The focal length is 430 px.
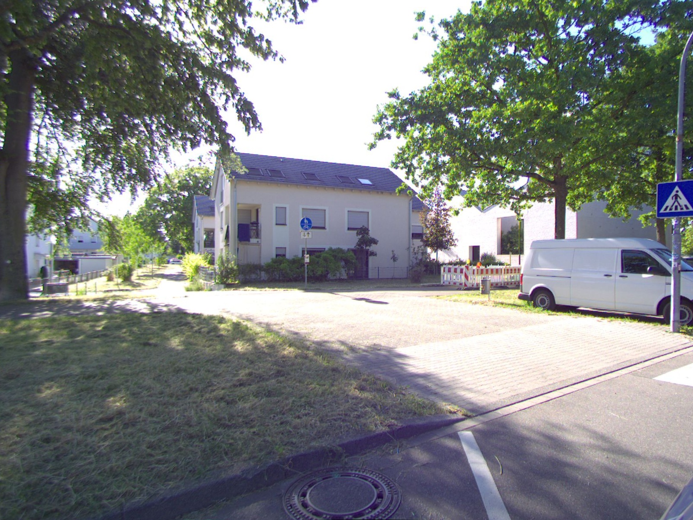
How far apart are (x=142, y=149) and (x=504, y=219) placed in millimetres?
47782

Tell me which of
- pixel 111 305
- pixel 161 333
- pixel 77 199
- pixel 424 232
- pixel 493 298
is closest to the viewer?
pixel 161 333

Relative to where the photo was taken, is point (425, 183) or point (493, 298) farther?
point (425, 183)

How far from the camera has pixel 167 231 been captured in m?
78.8

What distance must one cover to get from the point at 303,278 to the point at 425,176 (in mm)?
12672

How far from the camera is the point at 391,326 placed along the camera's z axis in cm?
931

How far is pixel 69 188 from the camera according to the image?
725 inches

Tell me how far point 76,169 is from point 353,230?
62.7 ft

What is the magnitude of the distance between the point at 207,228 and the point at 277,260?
31.8 meters

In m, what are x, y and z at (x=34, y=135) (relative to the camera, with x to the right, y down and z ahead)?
(-12.14, -4.68, 17.35)

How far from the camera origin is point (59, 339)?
6.97 metres

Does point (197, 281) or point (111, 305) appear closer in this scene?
point (111, 305)

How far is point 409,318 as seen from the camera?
10.6 metres

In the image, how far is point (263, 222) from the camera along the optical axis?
31.0 metres

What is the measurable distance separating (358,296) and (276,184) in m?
17.7

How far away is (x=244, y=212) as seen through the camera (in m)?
33.3

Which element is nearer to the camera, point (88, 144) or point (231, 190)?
point (88, 144)

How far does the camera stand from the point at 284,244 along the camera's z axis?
31.6m

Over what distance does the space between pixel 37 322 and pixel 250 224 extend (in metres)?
24.6

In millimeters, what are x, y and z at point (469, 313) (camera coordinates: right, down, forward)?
(3266, 1363, 11246)

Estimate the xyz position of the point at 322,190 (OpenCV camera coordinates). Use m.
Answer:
(-1.81, -5.06, 32.76)

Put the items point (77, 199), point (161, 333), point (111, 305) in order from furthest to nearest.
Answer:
1. point (77, 199)
2. point (111, 305)
3. point (161, 333)

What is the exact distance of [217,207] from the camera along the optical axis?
37.2 meters
